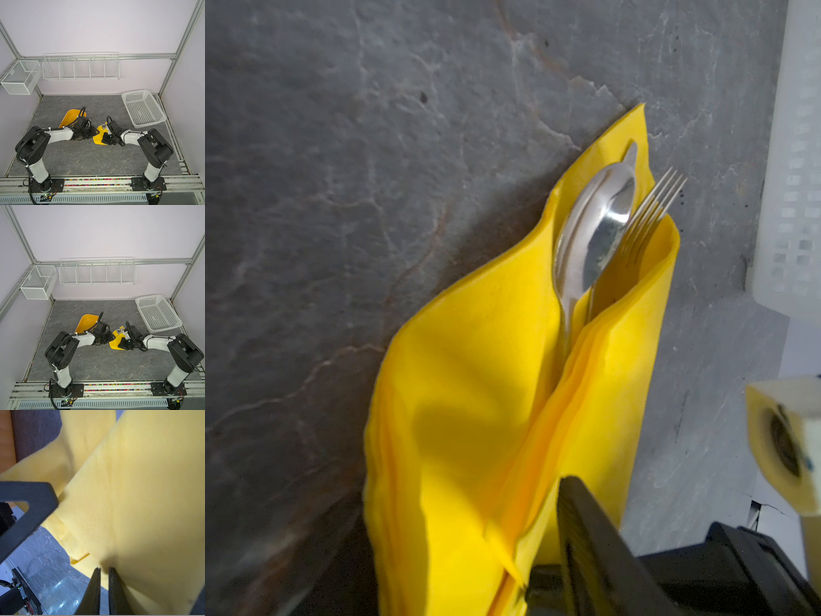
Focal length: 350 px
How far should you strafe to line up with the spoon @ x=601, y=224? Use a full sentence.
The arm's lateral step to align the jaws with the spoon @ x=601, y=224 is 1.6 inches right.
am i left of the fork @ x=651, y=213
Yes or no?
Yes.
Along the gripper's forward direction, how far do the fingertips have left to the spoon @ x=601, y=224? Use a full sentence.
The remaining forward travel before the fingers are even with the spoon @ x=601, y=224 is 1.9 inches.
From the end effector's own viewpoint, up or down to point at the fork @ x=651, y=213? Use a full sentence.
Pointing the TCP at the fork @ x=651, y=213 means moving it in the image up.
